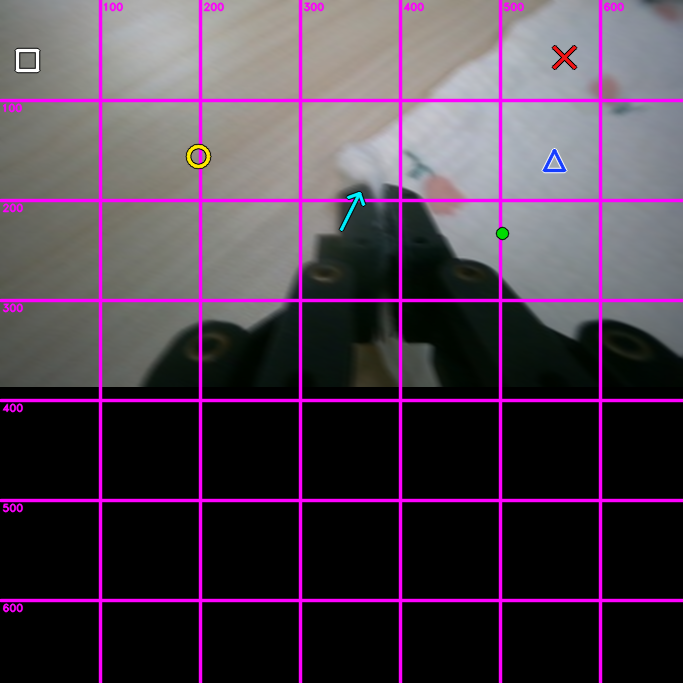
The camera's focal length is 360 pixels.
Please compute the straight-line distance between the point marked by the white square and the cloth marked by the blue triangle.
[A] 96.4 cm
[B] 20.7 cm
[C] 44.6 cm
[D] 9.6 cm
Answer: [B] 20.7 cm
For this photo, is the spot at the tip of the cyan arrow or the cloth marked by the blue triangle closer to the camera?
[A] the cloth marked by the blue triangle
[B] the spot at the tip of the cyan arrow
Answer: [B] the spot at the tip of the cyan arrow
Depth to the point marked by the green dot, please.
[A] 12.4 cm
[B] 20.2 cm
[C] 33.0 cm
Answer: [A] 12.4 cm
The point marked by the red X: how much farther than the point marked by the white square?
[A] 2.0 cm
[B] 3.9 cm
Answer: [B] 3.9 cm
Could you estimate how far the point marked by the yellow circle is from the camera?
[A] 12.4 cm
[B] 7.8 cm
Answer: [A] 12.4 cm
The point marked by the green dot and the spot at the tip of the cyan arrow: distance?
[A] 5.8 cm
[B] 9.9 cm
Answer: [A] 5.8 cm
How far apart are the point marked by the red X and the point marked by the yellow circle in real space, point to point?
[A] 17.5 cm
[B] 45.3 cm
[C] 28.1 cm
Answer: [A] 17.5 cm
